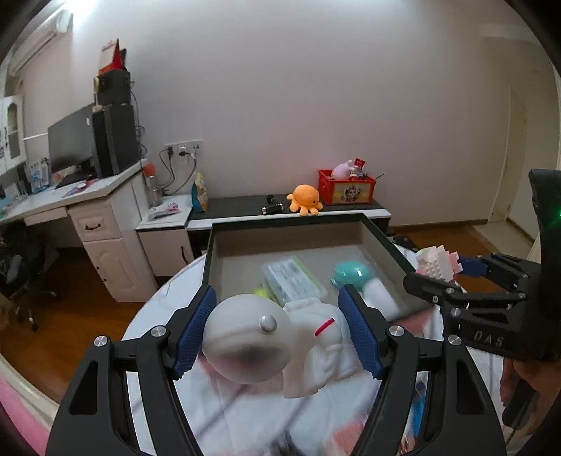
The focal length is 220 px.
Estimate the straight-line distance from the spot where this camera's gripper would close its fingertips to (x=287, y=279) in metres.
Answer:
0.15

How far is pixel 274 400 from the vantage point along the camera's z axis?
16.8cm

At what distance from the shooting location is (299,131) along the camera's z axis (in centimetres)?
122.4

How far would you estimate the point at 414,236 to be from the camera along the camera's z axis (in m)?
1.69

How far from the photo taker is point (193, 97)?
1.02m

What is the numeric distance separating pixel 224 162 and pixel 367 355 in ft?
4.35

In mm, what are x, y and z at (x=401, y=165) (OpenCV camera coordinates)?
(987, -510, 1427)

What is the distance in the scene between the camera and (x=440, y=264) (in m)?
0.14

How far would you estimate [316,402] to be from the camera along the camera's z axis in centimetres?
16.4

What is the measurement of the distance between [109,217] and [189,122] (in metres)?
0.71

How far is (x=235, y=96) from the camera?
1065mm

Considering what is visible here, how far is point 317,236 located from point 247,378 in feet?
1.06

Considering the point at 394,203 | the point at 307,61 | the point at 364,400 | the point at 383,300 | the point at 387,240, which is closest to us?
the point at 364,400

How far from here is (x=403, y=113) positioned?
3.977 ft

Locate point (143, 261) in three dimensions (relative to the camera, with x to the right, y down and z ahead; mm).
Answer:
(-736, 174, 1041)

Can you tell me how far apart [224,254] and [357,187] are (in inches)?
43.01

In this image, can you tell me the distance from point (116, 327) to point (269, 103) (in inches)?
62.31

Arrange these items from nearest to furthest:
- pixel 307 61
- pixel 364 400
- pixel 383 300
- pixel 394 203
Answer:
pixel 364 400
pixel 383 300
pixel 307 61
pixel 394 203

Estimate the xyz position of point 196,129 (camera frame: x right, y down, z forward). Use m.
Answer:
(-0.463, -0.598, 1.128)

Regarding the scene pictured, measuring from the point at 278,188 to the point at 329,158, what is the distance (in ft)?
1.29

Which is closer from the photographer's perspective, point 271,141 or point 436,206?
point 271,141

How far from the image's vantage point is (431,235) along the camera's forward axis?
1.71 meters

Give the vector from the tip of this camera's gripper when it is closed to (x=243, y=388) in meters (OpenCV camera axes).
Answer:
(-0.032, 0.129, 0.048)

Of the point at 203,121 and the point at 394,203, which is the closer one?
the point at 203,121

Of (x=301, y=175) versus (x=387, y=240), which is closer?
(x=387, y=240)

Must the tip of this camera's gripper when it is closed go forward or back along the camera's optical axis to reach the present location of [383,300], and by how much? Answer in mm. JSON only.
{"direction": "forward", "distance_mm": 87}

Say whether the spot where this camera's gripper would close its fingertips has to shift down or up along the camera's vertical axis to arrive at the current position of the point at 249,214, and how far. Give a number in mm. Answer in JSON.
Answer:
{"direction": "up", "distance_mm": 121}
